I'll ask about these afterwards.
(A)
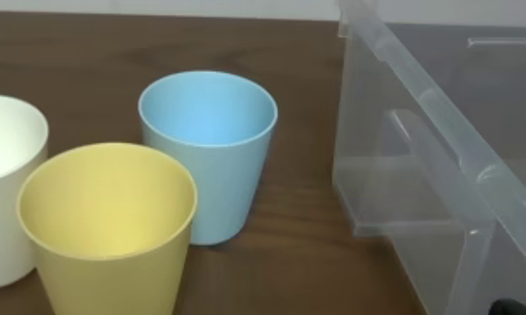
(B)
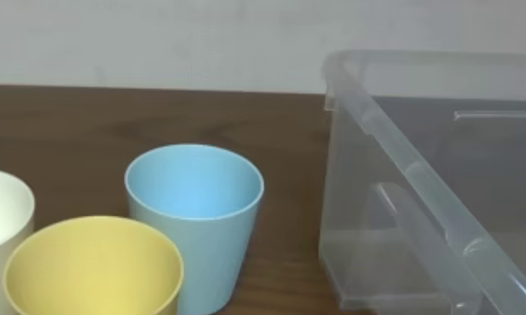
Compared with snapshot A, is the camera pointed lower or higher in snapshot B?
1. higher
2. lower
1.
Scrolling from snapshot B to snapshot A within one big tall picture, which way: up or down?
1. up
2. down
2.
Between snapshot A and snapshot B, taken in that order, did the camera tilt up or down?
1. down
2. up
2.
